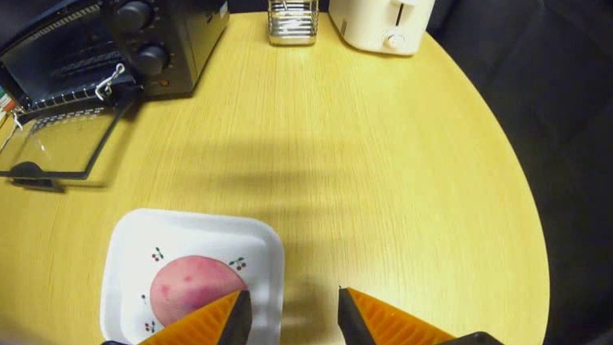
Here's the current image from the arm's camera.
### Please tell me the depth of the cream toaster as seen from the camera.
around 276 mm

### The point at (255, 94) closer than the black toaster oven at pixel (158, 31)?
no

### Locate the white square plate with one point.
(137, 248)

### Which has the lower depth value, the point at (509, 269) or the point at (353, 341)?
the point at (353, 341)

### Locate a wooden tabletop with one point.
(383, 168)

### Give me the range from the camera to the point at (456, 261).
around 203 mm

